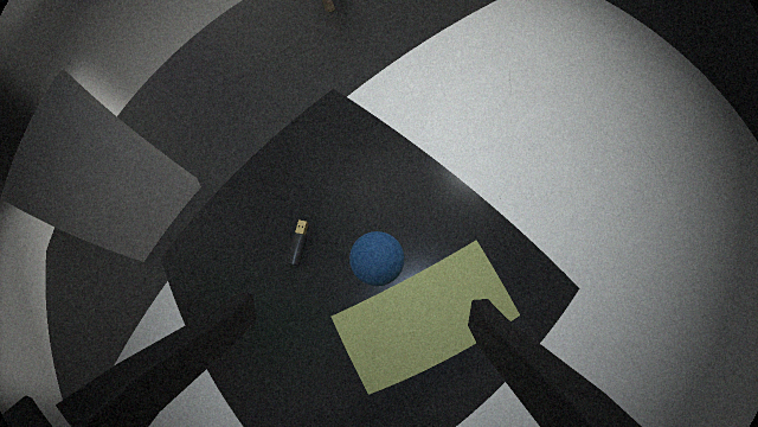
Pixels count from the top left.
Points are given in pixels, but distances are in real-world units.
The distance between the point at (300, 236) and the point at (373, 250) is 79 mm.
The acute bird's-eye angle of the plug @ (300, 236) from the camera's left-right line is 79 deg.
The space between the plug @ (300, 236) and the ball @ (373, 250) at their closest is 50 mm.
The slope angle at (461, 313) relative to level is 0 deg.
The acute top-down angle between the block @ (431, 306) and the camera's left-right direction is 26 deg.
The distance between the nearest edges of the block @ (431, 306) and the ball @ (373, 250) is 6 mm.
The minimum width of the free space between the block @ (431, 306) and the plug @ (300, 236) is 60 mm.
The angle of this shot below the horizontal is 67 deg.
